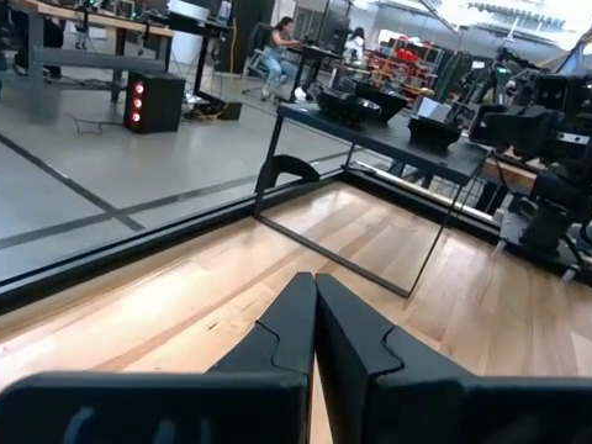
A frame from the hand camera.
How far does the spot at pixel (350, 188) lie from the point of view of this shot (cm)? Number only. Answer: 77.4
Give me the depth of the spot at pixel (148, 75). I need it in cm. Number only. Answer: 329.1
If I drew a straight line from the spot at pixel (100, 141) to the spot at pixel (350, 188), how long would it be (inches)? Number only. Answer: 109.7
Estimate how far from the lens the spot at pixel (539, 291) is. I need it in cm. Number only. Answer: 58.3
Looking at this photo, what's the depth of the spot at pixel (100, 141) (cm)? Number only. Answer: 298.9
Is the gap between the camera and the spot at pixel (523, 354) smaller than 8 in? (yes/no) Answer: no
